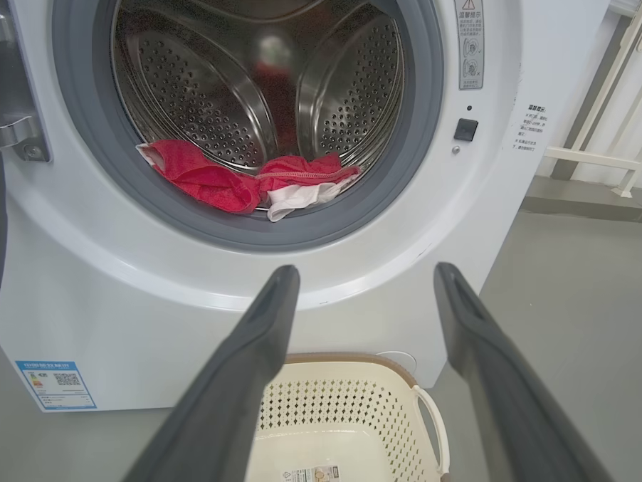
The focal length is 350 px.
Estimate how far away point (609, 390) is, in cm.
75.9
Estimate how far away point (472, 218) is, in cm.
43.0
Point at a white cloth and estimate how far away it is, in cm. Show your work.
Pixel: (294, 198)
Edges: (269, 207), (351, 185)
Size in the image = sqrt((351 - 269)^2 + (207 - 185)^2) = 85 px
Physical size ≈ 10.6 cm
Depth = focal length * physical size / size in the image = 350 * 10.6 / 85 = 43.6 cm
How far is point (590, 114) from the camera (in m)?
1.347
